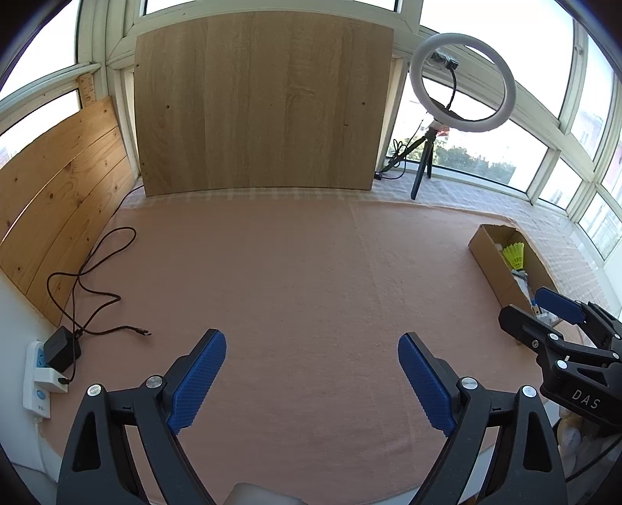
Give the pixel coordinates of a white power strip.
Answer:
[38, 382]

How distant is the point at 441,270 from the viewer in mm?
401

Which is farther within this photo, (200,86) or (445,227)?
(445,227)

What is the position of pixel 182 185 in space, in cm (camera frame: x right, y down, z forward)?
(-30.2, -18.3, 47.1)

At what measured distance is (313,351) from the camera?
287 millimetres

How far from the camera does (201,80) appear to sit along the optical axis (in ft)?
1.10

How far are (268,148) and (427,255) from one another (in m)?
0.39

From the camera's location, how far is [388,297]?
35.2cm

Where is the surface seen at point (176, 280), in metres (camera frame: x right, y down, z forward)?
(-0.213, 0.025, 0.330)

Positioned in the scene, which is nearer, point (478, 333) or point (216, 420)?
point (216, 420)

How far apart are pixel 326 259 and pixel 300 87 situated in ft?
1.14

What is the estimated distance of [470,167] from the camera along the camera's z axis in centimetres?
70.5

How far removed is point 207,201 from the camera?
18.31 inches

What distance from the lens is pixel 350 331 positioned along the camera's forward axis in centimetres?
31.0

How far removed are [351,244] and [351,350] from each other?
0.19m

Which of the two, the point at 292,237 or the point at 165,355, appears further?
the point at 292,237

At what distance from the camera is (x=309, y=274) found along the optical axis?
0.37 meters

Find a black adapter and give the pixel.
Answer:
(61, 347)

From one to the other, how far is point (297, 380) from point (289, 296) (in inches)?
4.77
